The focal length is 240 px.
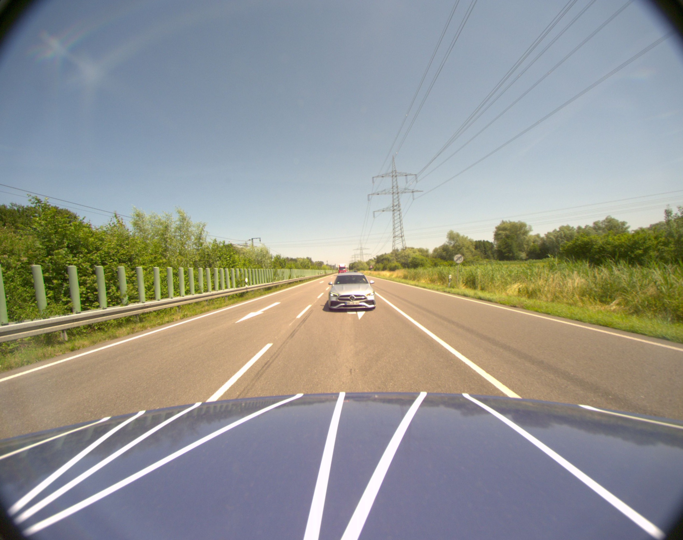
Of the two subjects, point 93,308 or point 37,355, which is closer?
point 37,355

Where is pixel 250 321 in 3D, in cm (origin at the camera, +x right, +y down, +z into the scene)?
(-323, 171, 842)

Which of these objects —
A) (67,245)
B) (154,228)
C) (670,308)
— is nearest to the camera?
(670,308)

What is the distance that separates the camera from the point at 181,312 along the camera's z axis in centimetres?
1008

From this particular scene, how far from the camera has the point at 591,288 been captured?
8339 mm

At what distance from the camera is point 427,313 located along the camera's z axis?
8.88 meters

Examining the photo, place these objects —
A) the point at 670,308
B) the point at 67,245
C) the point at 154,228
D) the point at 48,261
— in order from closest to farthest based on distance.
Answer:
the point at 670,308 < the point at 48,261 < the point at 67,245 < the point at 154,228

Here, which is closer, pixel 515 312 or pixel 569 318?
pixel 569 318

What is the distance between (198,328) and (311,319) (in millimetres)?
3612

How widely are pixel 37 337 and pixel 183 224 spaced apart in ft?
43.2

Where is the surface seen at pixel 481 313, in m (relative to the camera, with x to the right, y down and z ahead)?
(5.03, 1.46, 8.68)

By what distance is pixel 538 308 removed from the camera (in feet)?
28.2

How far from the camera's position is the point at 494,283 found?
14.2 metres

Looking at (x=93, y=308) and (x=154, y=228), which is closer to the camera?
(x=93, y=308)

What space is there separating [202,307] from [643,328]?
49.5 feet

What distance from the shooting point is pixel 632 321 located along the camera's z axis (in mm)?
6711

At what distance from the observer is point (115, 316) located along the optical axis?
6791 mm

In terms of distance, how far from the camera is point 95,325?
6.26 m

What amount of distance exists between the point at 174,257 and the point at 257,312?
881cm

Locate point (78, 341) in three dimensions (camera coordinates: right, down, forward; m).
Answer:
(-6.94, 1.81, 6.29)

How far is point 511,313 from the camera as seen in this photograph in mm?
8451

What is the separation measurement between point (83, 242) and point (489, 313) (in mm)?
14553

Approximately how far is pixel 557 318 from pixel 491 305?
117 inches
